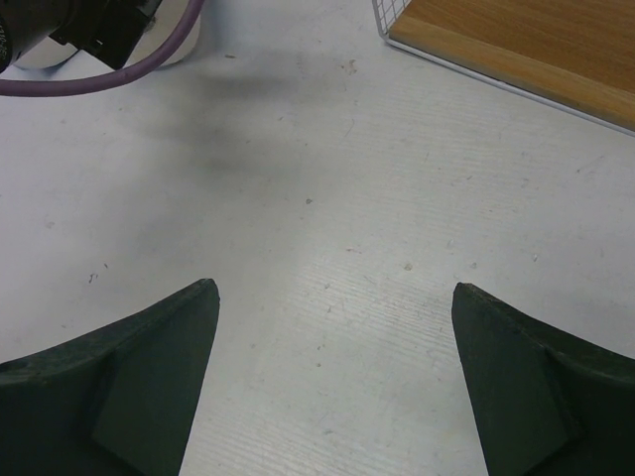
The point at (626, 316) is it farther from camera than the point at (433, 29)? (Y/N)
=> N
The point at (255, 168) is it farther from camera than the point at (257, 365)? (Y/N)
=> Y
The point at (423, 45) is it farther from camera than the point at (395, 327)? (Y/N)
=> Y
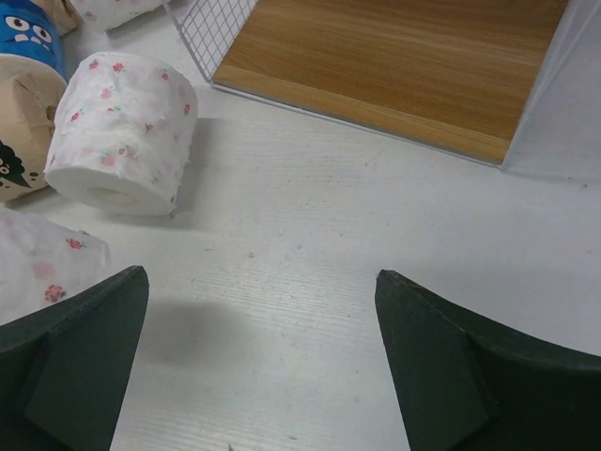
The point at (237, 353) is it farther from camera than the point at (289, 82)? (Y/N)
=> N
The point at (22, 218) is it farther from camera than the point at (261, 179)? (Y/N)
=> N
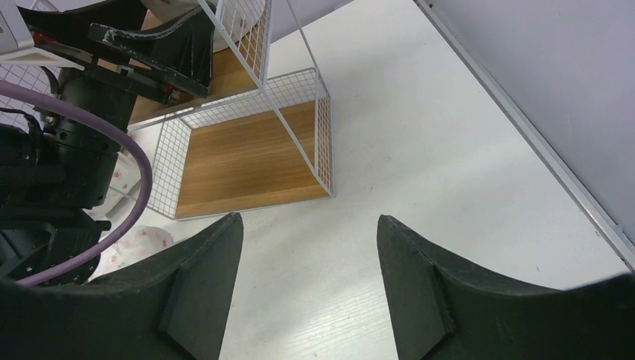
The point at (162, 85) is it farther from camera than the point at (344, 284)? (Y/N)
=> N
The point at (486, 146) is it farther from camera than the point at (300, 52)? (Y/N)
=> N
